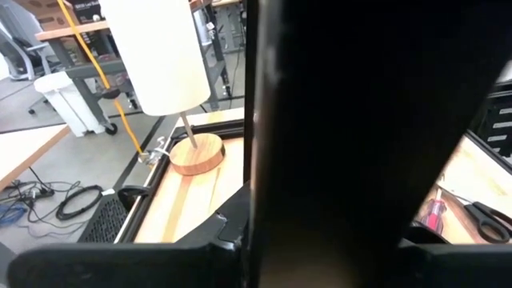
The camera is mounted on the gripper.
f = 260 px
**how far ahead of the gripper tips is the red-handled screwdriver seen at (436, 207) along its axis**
About 27.7 centimetres.

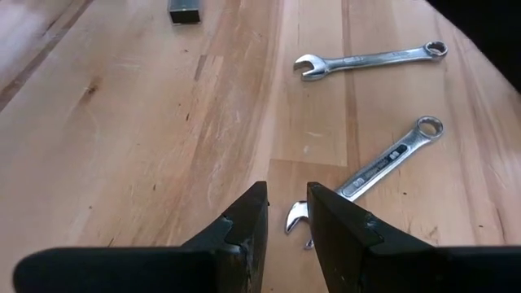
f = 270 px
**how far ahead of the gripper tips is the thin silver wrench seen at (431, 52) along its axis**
About 10.8 centimetres.

